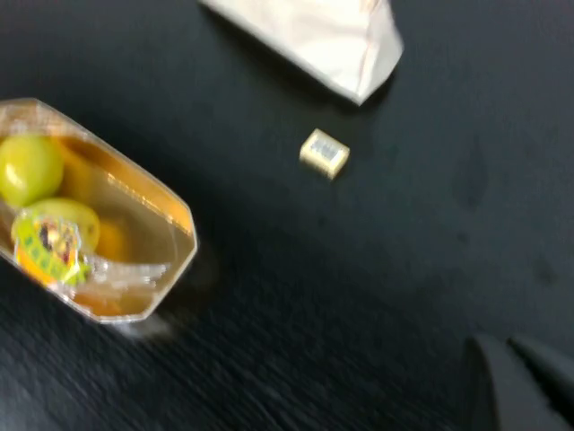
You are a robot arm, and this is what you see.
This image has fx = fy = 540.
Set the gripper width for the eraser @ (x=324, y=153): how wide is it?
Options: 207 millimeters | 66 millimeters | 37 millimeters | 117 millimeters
37 millimeters
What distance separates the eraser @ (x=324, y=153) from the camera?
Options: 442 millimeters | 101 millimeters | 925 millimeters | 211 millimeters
442 millimeters
